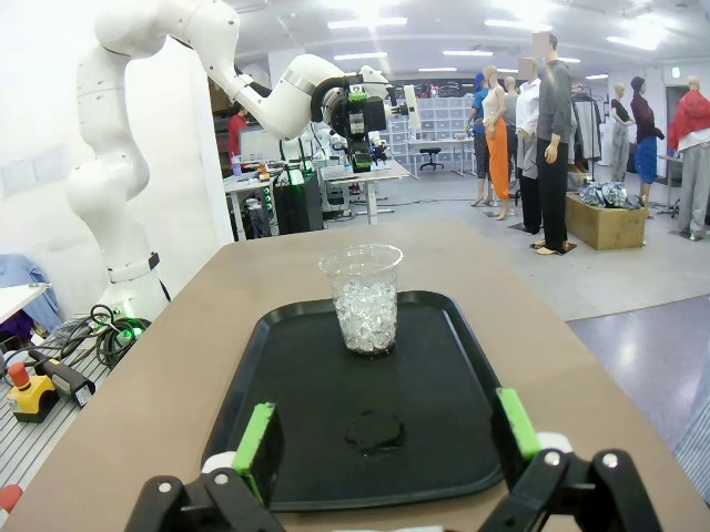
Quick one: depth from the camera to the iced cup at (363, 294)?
roughly 385mm

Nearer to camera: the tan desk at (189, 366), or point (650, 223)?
the tan desk at (189, 366)

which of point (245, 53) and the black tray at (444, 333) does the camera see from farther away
point (245, 53)

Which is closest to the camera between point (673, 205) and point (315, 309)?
point (315, 309)

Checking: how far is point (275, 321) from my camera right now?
roughly 527mm

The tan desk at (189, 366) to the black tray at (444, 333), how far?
roughly 301mm

